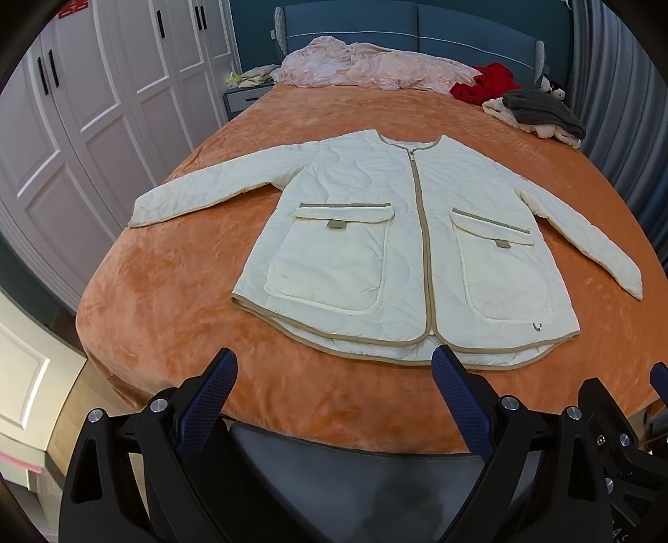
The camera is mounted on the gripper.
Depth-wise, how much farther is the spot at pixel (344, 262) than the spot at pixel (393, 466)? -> 10.8 centimetres
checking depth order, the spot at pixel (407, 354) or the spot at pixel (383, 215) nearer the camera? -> the spot at pixel (407, 354)
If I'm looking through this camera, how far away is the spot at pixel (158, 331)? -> 32.5 centimetres
